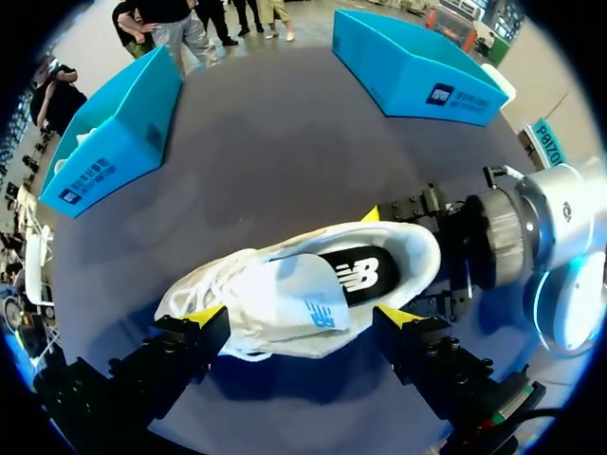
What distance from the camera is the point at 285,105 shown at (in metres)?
0.302

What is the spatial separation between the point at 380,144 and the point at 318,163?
0.368ft

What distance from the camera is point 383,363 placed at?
0.200 meters

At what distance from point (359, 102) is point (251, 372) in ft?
1.514

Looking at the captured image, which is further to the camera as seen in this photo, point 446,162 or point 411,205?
point 446,162

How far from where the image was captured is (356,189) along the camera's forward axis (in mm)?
259

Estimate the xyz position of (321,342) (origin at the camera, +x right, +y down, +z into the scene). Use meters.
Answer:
(0.013, 0.073, 0.118)

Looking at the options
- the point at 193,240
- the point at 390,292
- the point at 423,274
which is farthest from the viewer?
the point at 193,240

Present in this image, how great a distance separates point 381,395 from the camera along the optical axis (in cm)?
18.5

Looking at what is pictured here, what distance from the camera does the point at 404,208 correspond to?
179 millimetres

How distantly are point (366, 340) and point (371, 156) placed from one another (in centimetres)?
25.4

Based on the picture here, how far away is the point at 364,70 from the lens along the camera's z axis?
0.287 metres

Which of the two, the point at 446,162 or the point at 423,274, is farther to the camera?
the point at 446,162

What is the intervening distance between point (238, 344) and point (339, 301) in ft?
0.251

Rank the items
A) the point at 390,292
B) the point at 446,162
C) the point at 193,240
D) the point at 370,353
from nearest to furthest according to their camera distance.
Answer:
the point at 390,292 < the point at 370,353 < the point at 193,240 < the point at 446,162

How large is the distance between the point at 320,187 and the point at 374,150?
0.365 ft

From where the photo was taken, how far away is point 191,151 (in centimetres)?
28.0

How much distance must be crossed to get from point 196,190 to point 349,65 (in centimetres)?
41.7

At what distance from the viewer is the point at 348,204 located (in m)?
0.254

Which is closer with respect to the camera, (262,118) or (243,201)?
(243,201)

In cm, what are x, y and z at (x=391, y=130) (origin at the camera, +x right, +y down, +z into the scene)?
(15.4, -17.6, 28.9)

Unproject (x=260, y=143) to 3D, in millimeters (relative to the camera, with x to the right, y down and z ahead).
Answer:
(-63, -135, 280)

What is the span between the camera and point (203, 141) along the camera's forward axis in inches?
11.21
